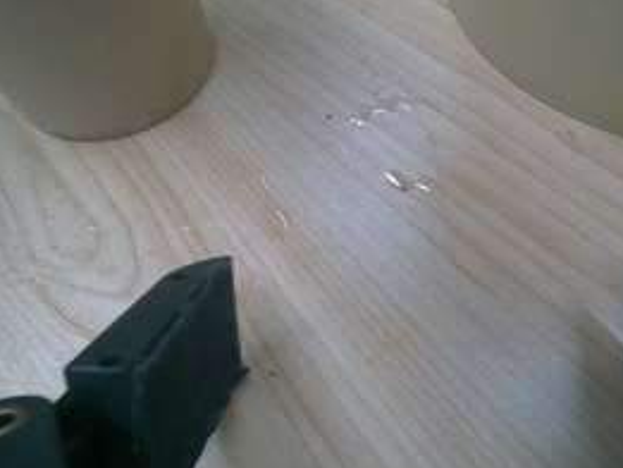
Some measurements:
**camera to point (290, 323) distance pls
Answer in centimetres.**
~10.8 centimetres

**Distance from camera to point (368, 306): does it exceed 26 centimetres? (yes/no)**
No

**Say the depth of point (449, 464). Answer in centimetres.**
~9.0 centimetres

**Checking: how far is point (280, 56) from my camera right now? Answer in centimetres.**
~15.0 centimetres

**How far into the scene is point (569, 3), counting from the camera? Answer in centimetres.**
~10.8 centimetres

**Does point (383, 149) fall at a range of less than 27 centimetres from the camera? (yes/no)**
Yes

